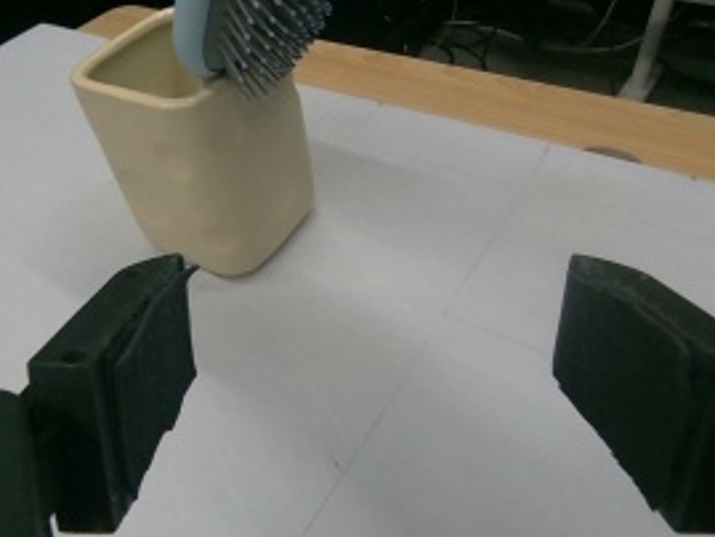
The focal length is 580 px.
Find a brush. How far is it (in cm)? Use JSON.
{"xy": [253, 6], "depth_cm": 19.4}
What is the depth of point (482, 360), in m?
0.255
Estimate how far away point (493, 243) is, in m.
0.302
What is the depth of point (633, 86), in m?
1.466
